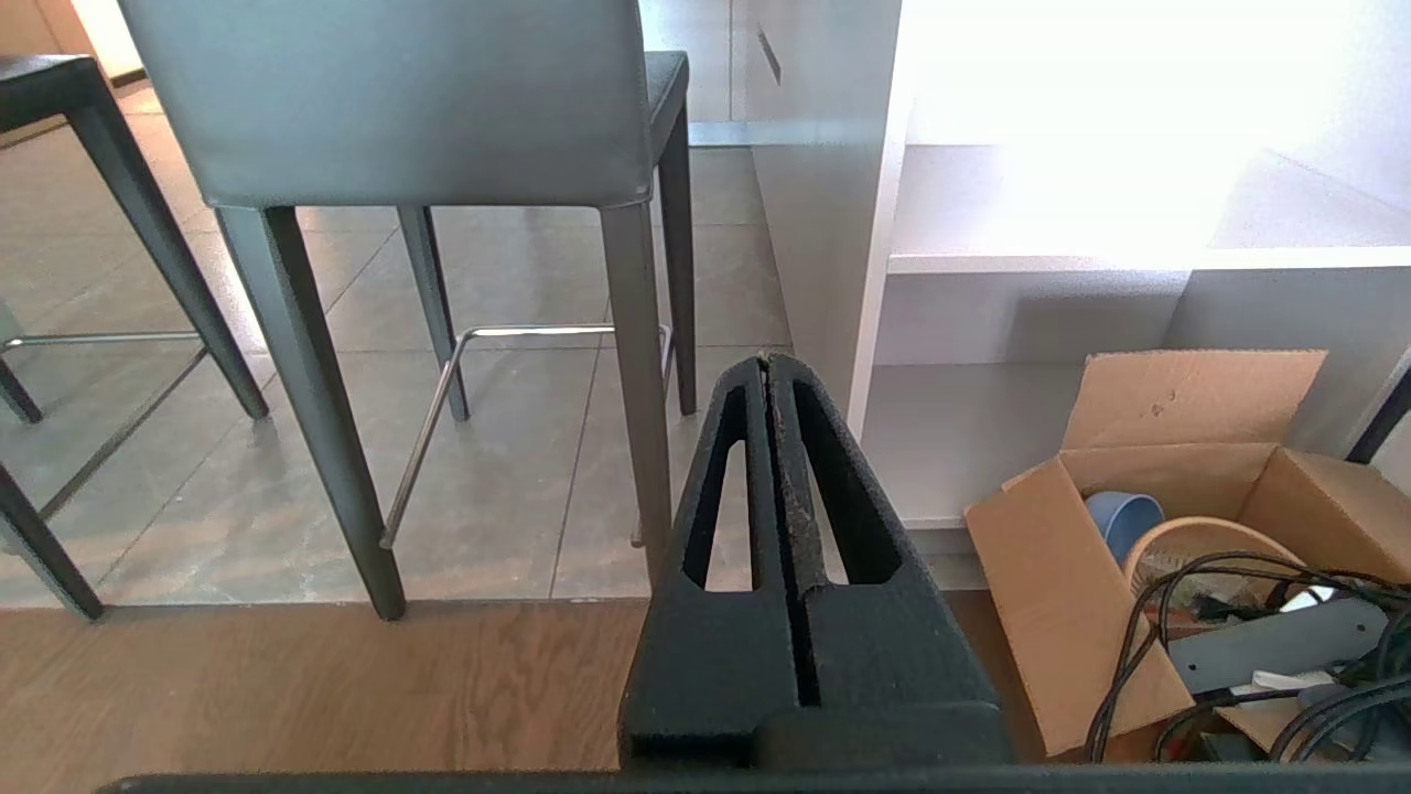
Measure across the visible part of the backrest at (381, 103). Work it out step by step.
Real size ≈ 38.0 cm
Endpoints: (163, 103), (645, 103)
Size in the image = 645 − 163 = 482 px
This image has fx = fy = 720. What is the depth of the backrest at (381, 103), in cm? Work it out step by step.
Distance = focal length × real size ÷ size in the image = 720 × 38.0 ÷ 482 = 56.8 cm
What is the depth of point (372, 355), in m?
1.42
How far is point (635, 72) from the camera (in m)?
0.55
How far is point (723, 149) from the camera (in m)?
2.38
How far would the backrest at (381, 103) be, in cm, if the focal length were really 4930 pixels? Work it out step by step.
Distance = focal length × real size ÷ size in the image = 4930 × 38.0 ÷ 482 = 388.7 cm
